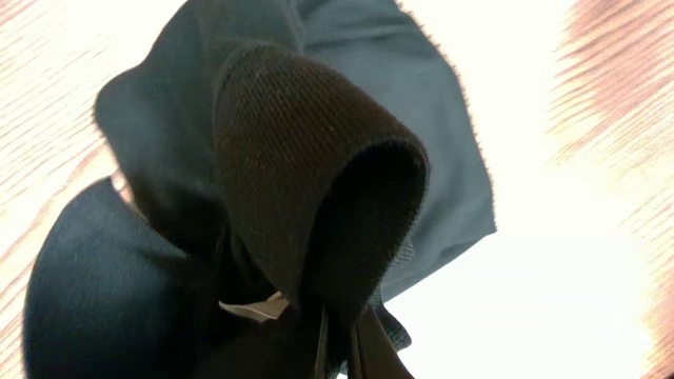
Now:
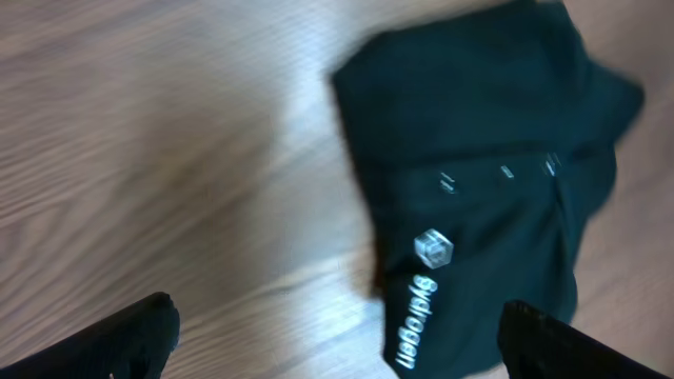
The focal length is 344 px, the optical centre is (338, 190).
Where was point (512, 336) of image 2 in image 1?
on the gripper
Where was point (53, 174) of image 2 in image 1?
out of view
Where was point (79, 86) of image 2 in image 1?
out of view
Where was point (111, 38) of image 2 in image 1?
out of view
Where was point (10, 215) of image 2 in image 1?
out of view
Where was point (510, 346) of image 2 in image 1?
on the gripper
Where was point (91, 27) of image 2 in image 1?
out of view
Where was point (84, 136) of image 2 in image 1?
out of view
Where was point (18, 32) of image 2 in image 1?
out of view
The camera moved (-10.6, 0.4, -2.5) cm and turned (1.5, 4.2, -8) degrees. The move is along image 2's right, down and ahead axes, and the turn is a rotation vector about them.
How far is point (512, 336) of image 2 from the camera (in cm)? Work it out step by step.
In image 1: it moves with the camera, so can't triangulate
Depth by eye ~ 8.8 cm
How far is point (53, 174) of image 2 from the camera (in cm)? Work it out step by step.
In image 1: out of view, so can't triangulate
Depth by eye ~ 22.1 cm
